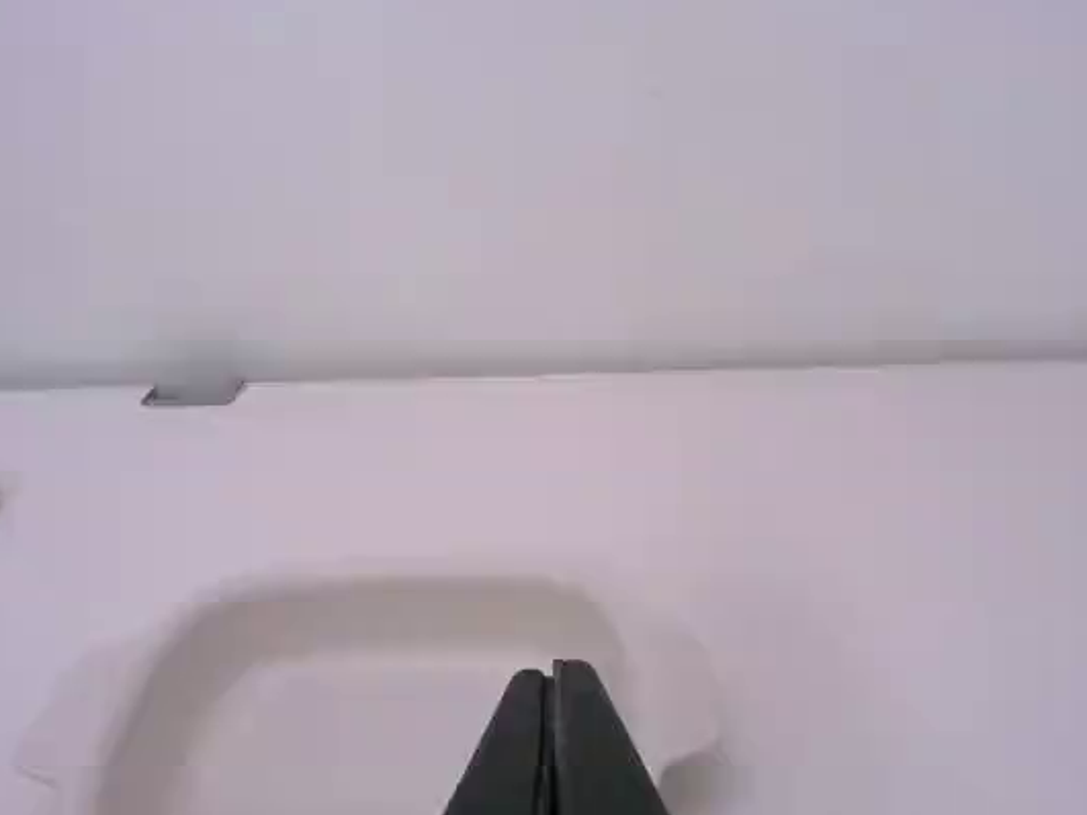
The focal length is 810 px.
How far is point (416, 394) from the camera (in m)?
0.561
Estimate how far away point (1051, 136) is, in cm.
52.4
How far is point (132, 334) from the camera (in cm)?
58.7
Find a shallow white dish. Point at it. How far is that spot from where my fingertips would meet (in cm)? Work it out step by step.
Where the fingertips would meet: pixel (554, 709), depth ≈ 9.5 cm
Shallow white dish: pixel (275, 744), depth ≈ 31.6 cm
Forward = object depth - fingertip depth = 31.6 - 9.5 = 22.1 cm
Right of the fingertips ≈ -10.9 cm
Down from the fingertips ≈ 9.6 cm
Straight-line distance = sqrt(forward^2 + right^2 + down^2) = sqrt(22.1^2 + (-10.9)^2 + 9.6^2) = 26.4 cm
